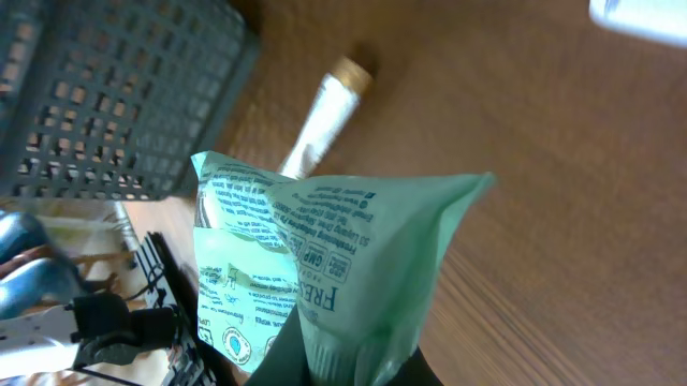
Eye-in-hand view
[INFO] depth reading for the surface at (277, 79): 547 mm
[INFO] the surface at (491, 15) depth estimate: 371 mm
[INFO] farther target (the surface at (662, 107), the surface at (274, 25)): The surface at (274, 25)
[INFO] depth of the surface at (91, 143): 469 mm
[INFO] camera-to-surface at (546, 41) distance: 335 mm
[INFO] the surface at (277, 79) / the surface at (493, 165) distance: 355 mm
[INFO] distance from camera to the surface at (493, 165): 344 mm
